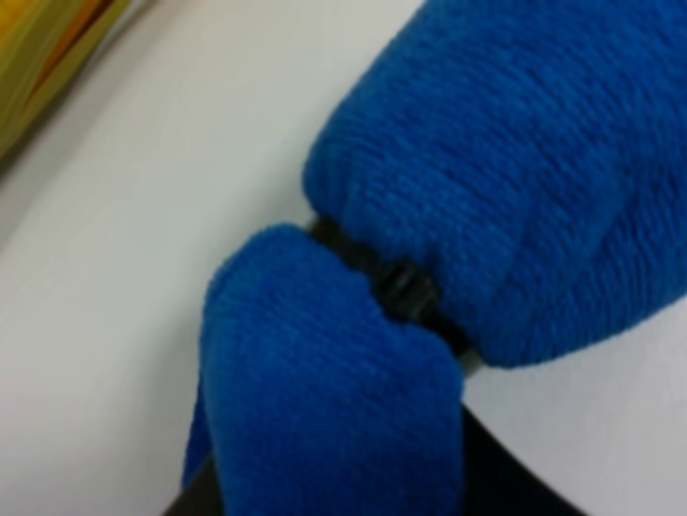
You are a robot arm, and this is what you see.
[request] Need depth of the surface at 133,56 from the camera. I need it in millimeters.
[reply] 170 millimeters
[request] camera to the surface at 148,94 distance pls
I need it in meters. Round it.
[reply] 0.17 meters
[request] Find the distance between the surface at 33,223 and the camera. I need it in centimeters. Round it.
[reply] 17 centimeters
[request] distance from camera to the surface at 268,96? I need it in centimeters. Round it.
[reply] 17 centimeters
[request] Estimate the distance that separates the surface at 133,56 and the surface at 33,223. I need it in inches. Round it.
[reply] 2 inches
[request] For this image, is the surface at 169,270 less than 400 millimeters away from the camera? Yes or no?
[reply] yes
